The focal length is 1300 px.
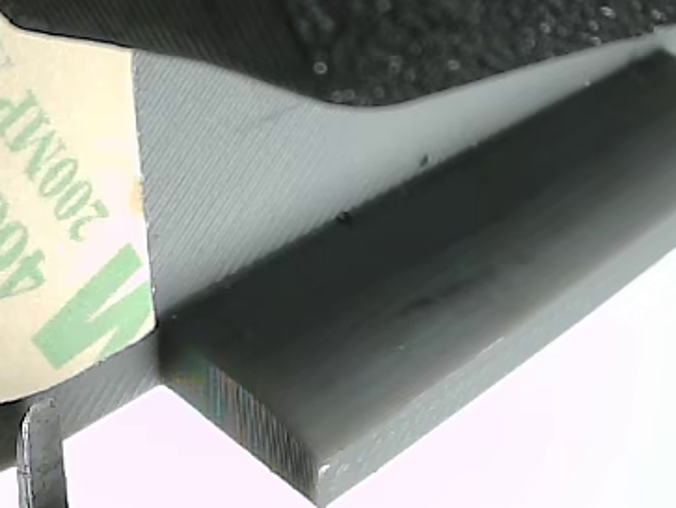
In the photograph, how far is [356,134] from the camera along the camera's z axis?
126 mm

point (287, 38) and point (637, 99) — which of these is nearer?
point (287, 38)

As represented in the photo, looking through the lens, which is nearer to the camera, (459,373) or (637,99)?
(459,373)

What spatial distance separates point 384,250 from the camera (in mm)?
127

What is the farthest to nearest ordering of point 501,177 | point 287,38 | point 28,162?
point 501,177 > point 28,162 > point 287,38

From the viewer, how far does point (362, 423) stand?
0.110m

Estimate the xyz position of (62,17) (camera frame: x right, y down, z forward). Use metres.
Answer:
(-0.015, -0.013, 0.068)

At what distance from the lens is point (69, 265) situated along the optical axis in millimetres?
101

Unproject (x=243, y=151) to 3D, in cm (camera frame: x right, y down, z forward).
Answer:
(-0.8, -0.9, 11.4)

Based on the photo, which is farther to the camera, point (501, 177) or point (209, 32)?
point (501, 177)

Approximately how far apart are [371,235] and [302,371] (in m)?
0.021

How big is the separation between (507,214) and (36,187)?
0.183 feet

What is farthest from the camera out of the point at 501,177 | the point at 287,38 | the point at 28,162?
the point at 501,177

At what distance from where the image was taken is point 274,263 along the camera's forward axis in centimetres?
12.3

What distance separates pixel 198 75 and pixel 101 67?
0.012m

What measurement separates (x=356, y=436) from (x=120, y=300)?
0.91 inches

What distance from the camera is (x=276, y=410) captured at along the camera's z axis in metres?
0.109

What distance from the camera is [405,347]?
11.7cm

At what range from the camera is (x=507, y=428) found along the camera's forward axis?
0.297 meters

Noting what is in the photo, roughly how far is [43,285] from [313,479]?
2.8cm

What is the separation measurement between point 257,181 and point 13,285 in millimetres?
28

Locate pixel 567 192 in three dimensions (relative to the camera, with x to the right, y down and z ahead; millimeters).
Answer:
(25, -7, 138)

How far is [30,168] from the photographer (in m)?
0.094
